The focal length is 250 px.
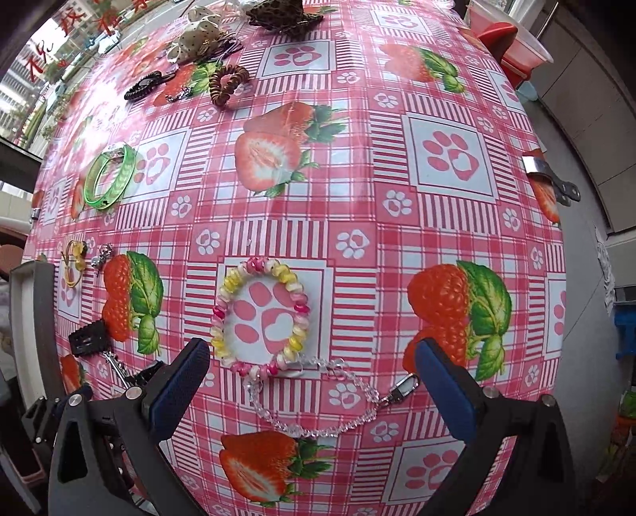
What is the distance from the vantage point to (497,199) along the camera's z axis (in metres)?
0.143

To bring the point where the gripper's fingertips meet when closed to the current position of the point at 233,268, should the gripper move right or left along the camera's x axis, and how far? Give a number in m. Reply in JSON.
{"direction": "left", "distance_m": 0.052}

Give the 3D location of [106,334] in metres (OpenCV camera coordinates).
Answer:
(-0.185, 0.058, 0.157)

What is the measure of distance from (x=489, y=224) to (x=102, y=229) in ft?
1.125

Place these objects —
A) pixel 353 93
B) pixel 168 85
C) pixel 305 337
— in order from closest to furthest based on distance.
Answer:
1. pixel 305 337
2. pixel 353 93
3. pixel 168 85

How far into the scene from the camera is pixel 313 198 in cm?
15.6

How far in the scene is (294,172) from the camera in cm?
15.9

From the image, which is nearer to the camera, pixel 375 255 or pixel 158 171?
pixel 375 255

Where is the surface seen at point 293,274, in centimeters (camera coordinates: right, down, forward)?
(-1.1, 0.2, 14.3)

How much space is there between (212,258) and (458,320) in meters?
0.172

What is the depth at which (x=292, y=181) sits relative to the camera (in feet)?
0.520

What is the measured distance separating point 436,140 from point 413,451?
235 mm

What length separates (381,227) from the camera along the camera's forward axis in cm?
14.8

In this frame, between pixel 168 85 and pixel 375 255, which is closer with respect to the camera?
pixel 375 255

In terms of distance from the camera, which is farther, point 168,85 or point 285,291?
point 168,85

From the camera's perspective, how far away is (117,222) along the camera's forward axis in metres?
0.175

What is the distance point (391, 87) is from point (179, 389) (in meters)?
0.252

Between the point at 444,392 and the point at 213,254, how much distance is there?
15.6 cm

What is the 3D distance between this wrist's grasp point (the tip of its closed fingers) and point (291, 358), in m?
0.019

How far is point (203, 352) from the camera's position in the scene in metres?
0.097

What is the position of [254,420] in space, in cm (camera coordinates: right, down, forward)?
(-3.9, 10.3, 14.2)

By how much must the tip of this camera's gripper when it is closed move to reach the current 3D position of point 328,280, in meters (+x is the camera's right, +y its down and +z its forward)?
(0.010, -0.031, 0.020)

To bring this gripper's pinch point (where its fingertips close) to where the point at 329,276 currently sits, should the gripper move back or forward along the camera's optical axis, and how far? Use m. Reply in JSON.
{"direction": "forward", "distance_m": 0.020}

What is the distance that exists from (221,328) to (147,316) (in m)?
0.071

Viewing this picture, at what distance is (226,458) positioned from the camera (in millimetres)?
141

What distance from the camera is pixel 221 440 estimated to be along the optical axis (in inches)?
5.66

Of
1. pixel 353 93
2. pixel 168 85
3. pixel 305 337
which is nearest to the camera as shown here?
pixel 305 337
